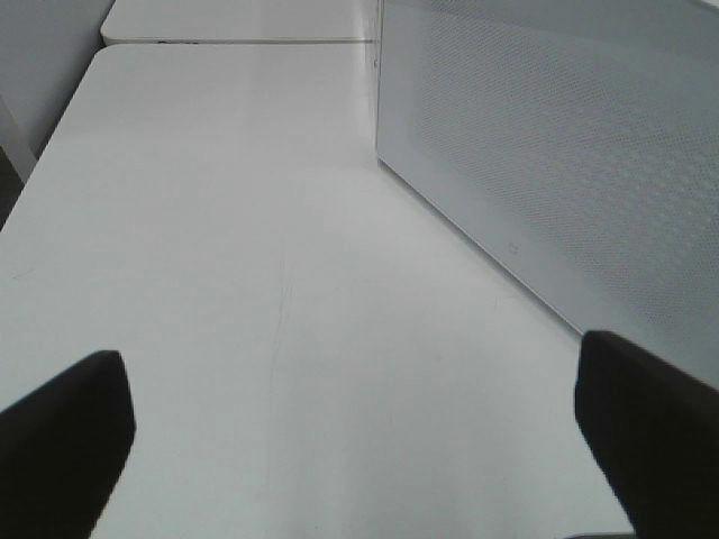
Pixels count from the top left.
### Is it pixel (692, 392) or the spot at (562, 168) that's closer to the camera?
Comparing how far pixel (692, 392) and the spot at (562, 168) are from the camera, the nearer is pixel (692, 392).

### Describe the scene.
Two dark, blurry shapes, likely gripper fingers, reach in from the lower left and lower right over a plain, pale surface. A grey panel with a fine texture stands along the upper right. The surface has a few faint marks and no loose objects on it.

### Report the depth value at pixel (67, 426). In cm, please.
From the lens, pixel (67, 426) is about 9.6 centimeters away.

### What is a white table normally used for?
It gives a flat surface for placing or working on things.

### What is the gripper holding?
Nothing.

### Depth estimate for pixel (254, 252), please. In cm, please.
From the lens, pixel (254, 252) is about 48.6 centimeters away.

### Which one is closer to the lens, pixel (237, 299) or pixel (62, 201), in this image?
Weighing pixel (237, 299) against pixel (62, 201) for camera distance, the nearer is pixel (237, 299).

